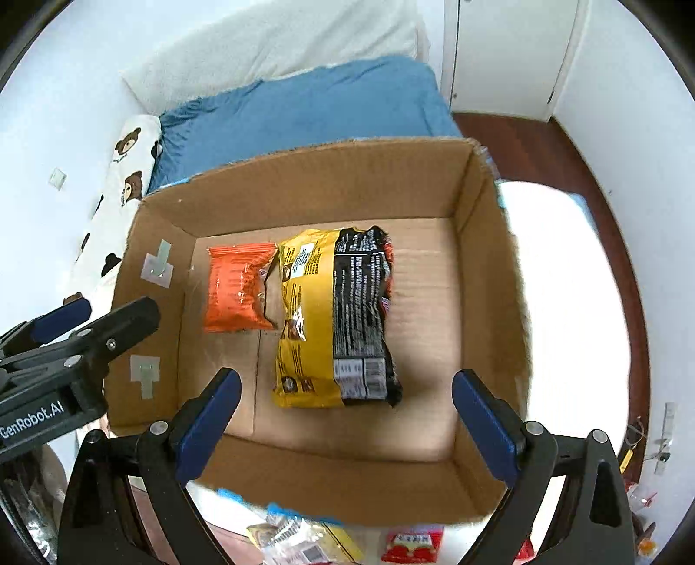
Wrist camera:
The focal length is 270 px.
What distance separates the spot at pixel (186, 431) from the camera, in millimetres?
63 millimetres.
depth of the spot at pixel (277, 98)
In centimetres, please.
87.0 centimetres.
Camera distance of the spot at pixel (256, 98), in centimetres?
89.3 centimetres.
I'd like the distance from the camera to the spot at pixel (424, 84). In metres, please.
0.815 metres.
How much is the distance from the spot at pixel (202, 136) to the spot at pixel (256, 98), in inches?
11.5 inches.
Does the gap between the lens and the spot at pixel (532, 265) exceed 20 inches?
No.
